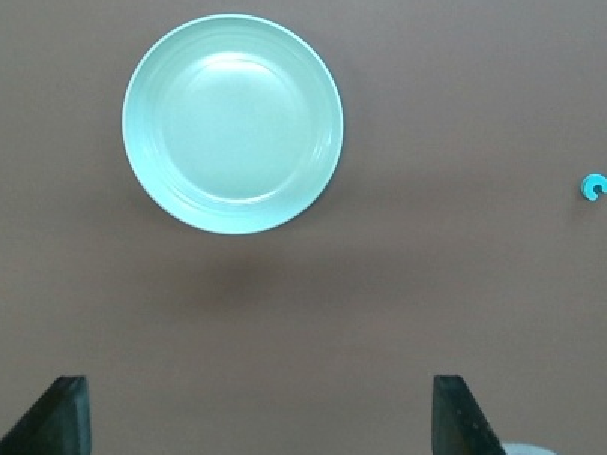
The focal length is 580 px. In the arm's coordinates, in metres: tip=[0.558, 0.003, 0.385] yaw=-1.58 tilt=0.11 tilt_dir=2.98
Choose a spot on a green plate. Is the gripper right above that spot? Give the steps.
Green plate: at (232, 117)
Spot straight below the gripper: (295, 154)
Offset right in the picture ≈ -0.057 m
Offset up in the picture ≈ 0.034 m
Picture right, in the arm's axes = (cos(yaw), sin(yaw)) = (cos(-1.58), sin(-1.58)) = (-0.009, -1.000)
Picture up, in the arm's axes = (-sin(yaw), cos(yaw)) = (1.000, -0.009)
Move = offset right × picture right + offset up × picture up = -0.057 × (-0.009, -1.000) + 0.034 × (1.000, -0.009) = (0.035, 0.057) m
Target = tip + move = (0.558, 0.003) + (0.035, 0.057) = (0.593, 0.060) m
Length of the move = √(0.035² + 0.057²) = 0.067 m
Lined up (within 0.02 m)? 0.067 ≥ 0.02, so no
